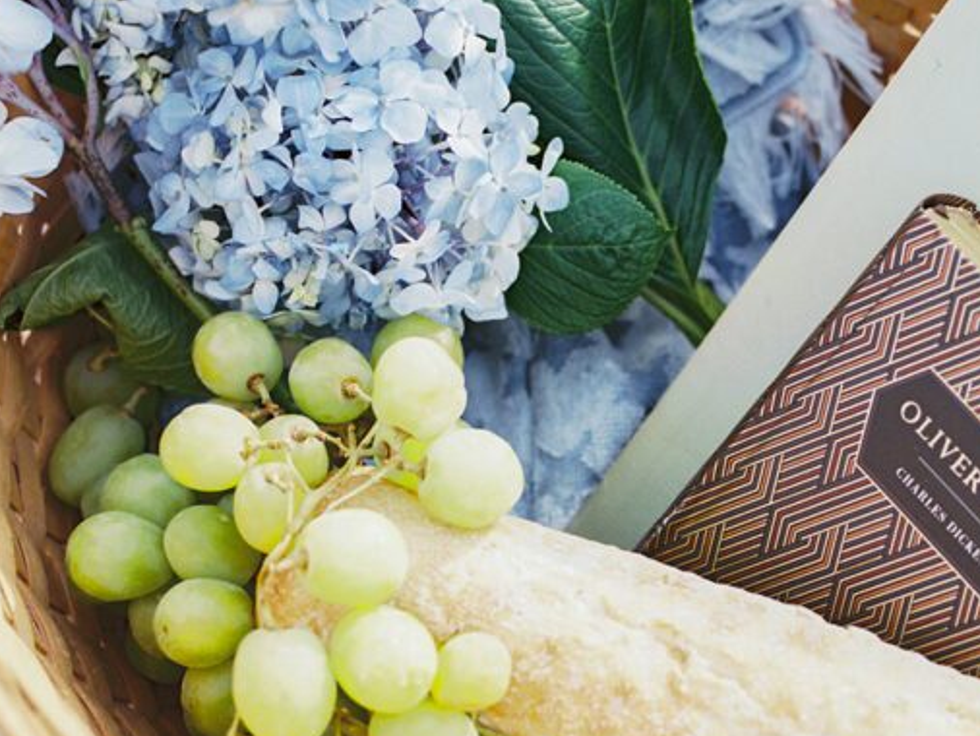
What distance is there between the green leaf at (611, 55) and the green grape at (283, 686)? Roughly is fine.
about 20 cm
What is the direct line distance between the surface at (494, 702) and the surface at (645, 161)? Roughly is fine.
about 16 cm
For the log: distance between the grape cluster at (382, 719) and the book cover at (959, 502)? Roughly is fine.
about 14 cm
